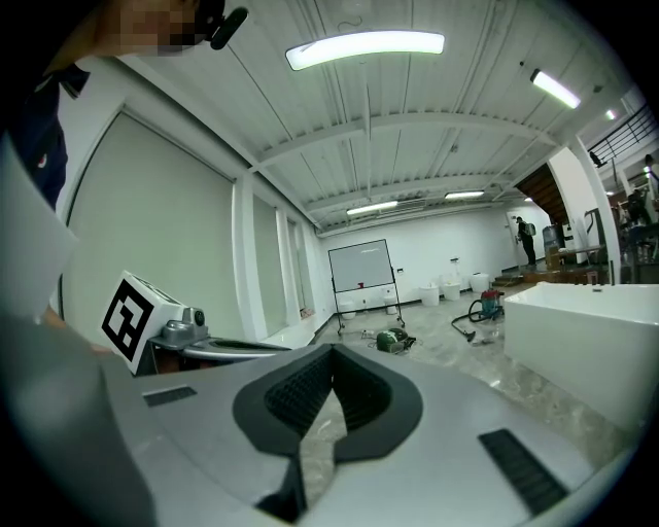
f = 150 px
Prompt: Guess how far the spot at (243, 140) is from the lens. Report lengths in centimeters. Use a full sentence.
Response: The distance between the lens and the spot at (243, 140) is 147.2 centimeters.

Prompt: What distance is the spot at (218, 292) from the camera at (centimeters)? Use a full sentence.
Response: From the viewpoint of this photo, the spot at (218, 292) is 140.3 centimeters away.

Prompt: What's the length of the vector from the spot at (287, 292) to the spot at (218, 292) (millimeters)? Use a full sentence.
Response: The direct distance between the spot at (287, 292) and the spot at (218, 292) works out to 1352 millimeters.

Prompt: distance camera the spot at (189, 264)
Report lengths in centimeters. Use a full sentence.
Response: The distance from the camera to the spot at (189, 264) is 112.8 centimeters.

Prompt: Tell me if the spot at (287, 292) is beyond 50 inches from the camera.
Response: yep

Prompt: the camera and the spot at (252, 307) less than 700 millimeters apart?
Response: nope

